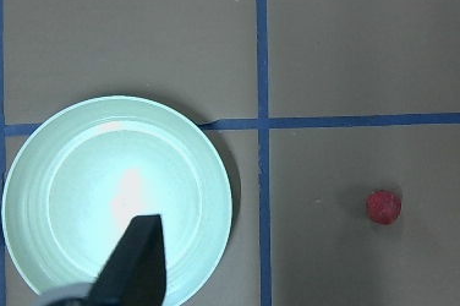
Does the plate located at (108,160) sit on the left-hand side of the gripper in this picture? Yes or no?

Yes

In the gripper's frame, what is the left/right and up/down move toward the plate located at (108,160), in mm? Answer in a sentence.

The sideways and vertical offset from the gripper's axis to the plate located at (108,160) is 185 millimetres left and 98 millimetres down.

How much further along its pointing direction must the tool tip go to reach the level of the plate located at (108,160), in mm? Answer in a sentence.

Moving straight along its axis, the tool tip reaches the level of the plate located at (108,160) after 335 millimetres.

